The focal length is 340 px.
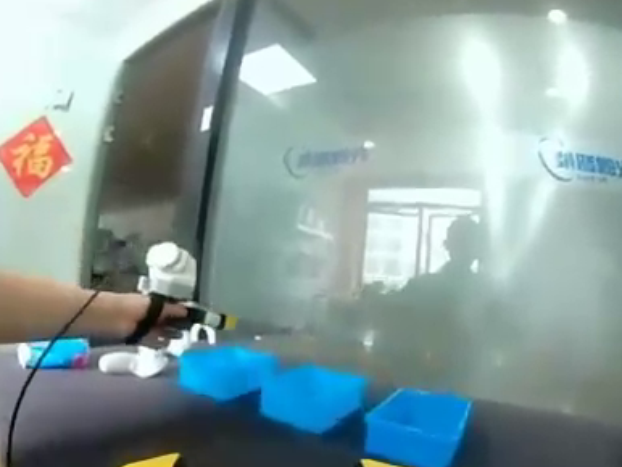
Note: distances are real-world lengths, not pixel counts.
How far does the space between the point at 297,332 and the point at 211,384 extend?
14.70 inches

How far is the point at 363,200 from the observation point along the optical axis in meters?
0.81

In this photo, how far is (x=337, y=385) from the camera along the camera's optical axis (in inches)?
21.34

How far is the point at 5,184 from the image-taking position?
1169mm

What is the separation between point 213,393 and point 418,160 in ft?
2.13

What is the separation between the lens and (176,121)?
1.34 meters

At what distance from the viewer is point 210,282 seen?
1.03 m

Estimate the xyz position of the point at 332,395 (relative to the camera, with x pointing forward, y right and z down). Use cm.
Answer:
(54.0, 4.2, 27.5)

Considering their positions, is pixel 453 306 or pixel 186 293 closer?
pixel 186 293

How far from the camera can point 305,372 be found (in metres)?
0.56

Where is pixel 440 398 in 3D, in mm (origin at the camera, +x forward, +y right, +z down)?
(448, 204, 239)

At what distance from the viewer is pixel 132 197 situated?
1.45 metres

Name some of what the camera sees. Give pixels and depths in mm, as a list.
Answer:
- dark worktop [551, 461]: 304 mm

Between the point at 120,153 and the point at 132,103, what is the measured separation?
29.1 centimetres

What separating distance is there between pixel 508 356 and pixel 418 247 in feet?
1.00

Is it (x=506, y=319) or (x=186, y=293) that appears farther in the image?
(x=506, y=319)

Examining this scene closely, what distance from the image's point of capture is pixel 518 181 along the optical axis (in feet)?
2.08
